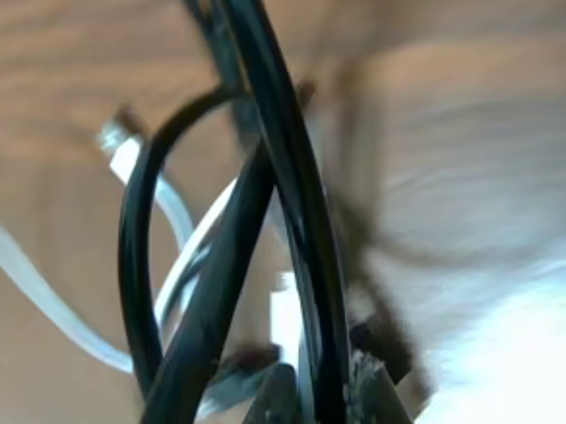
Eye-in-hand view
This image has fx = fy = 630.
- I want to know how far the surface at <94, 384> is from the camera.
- 12.2 inches
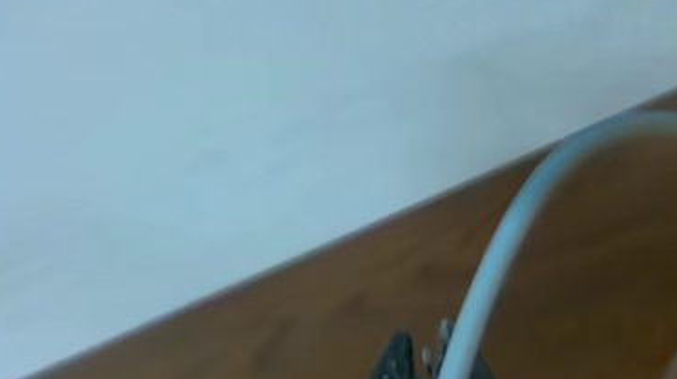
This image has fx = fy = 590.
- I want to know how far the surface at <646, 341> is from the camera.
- 16.3 inches
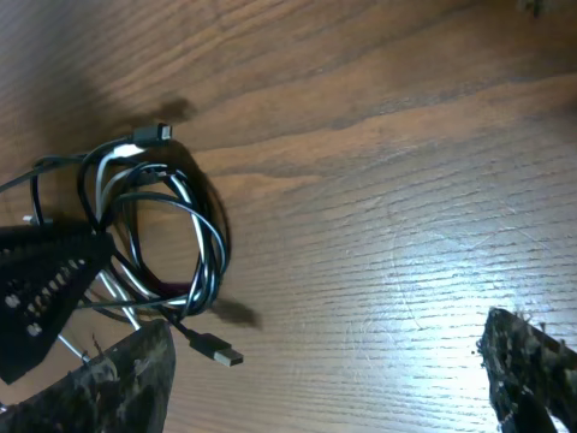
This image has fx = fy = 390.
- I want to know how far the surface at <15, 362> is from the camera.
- 8.1 inches
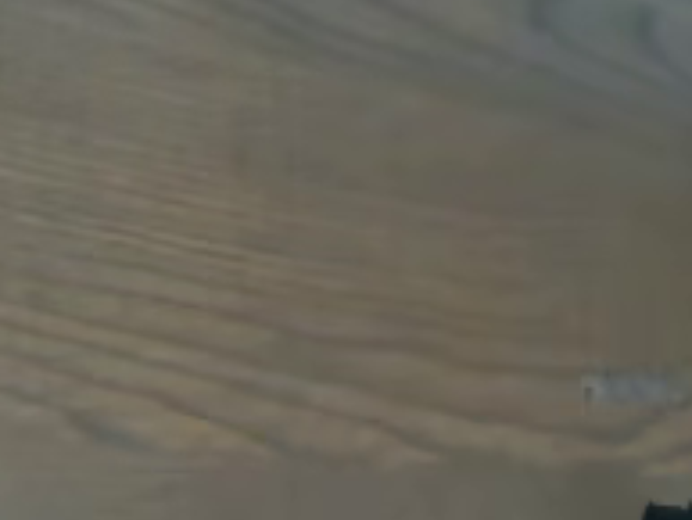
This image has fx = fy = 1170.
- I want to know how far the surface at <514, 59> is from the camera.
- 27.1 inches
